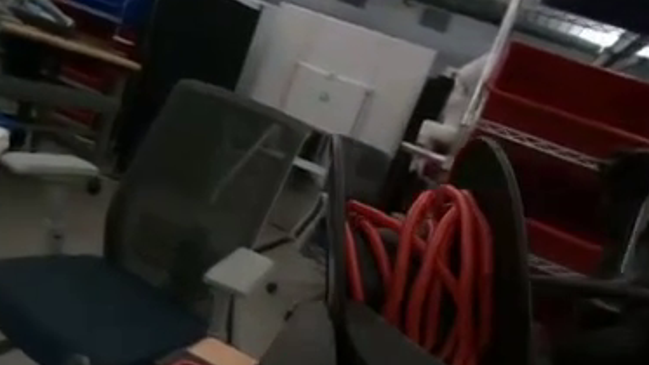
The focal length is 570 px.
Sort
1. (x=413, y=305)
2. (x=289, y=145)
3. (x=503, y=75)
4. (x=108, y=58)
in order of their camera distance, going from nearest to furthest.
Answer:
(x=413, y=305), (x=289, y=145), (x=503, y=75), (x=108, y=58)

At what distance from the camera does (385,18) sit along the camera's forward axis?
5.106 metres

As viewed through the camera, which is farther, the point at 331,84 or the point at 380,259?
the point at 331,84

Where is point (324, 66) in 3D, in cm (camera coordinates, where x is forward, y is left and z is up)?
(503.7, 1.3, 100.1)

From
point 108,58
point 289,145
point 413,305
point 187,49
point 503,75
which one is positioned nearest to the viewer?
point 413,305

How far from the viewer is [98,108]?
3.797 meters

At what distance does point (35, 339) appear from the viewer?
1111 mm

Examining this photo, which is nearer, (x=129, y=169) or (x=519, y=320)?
(x=519, y=320)

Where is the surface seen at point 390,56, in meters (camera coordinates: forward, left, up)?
(4.926, -0.548, 1.059)

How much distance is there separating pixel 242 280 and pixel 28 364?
1.166 metres

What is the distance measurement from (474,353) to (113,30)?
5244 millimetres

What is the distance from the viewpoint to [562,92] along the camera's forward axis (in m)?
1.878

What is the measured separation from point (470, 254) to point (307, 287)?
3.511 m

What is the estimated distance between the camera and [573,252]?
171.2cm

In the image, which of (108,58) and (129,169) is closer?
(129,169)

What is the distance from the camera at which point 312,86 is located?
16.566 ft

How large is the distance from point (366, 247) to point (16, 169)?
1459 millimetres

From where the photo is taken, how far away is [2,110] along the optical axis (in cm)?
353.5

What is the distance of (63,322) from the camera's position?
1143 mm

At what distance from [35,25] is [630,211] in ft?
12.923

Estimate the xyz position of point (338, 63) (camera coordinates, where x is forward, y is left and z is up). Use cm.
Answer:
(501.3, -10.8, 102.4)

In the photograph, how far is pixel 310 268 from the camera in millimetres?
3763

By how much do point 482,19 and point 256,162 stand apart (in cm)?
396.9
